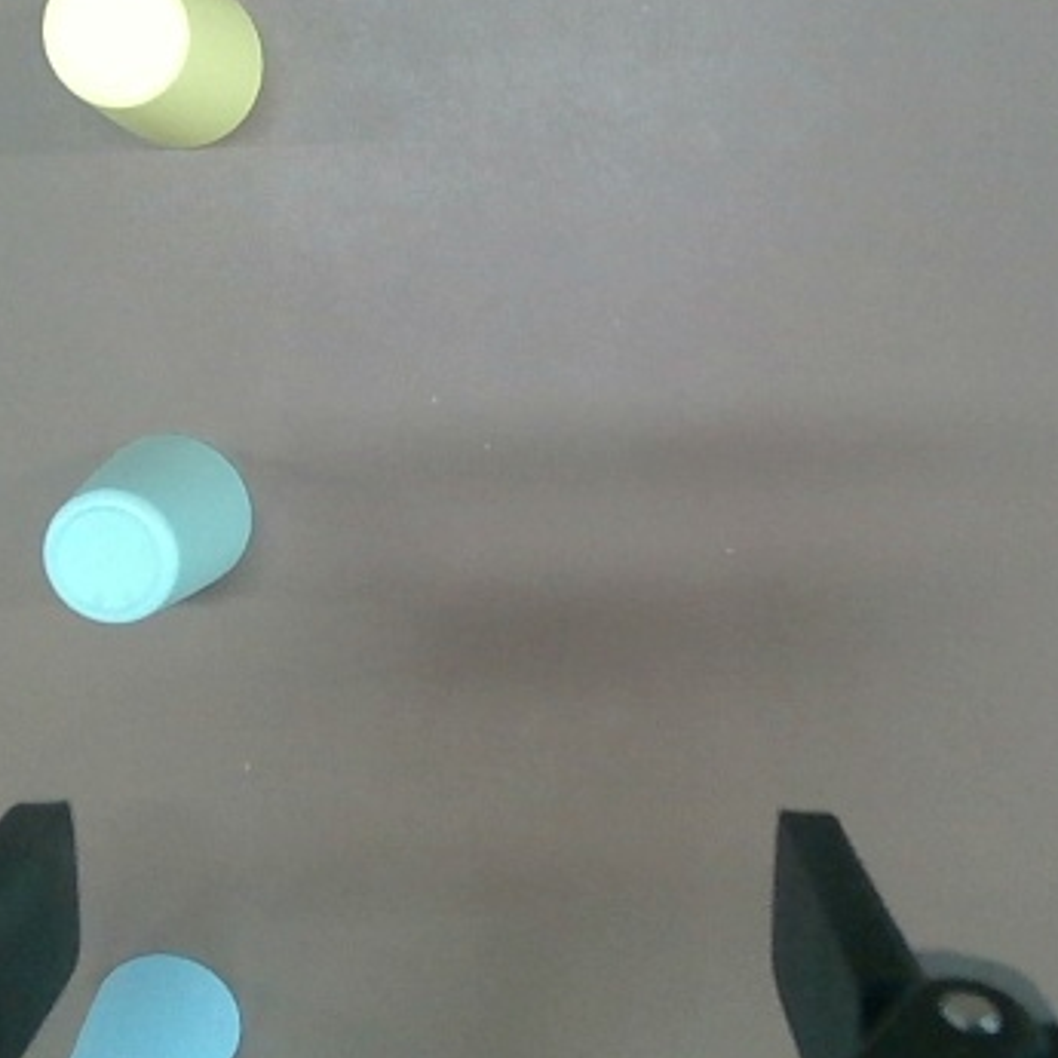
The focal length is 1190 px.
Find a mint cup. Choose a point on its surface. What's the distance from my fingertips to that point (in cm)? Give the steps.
Where the fingertips would meet: at (438, 838), depth ≈ 16.4 cm
Mint cup: at (151, 532), depth ≈ 47.8 cm
Forward = object depth - fingertip depth = 47.8 - 16.4 = 31.4 cm
Right of the fingertips ≈ -13.6 cm
Down from the fingertips ≈ -0.9 cm
Total distance = √(forward² + right² + down²) = √(31.4² + (-13.6)² + (-0.9)²) = 34.2 cm
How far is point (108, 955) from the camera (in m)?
0.598
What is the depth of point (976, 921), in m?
0.583
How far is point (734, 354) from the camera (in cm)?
54.6
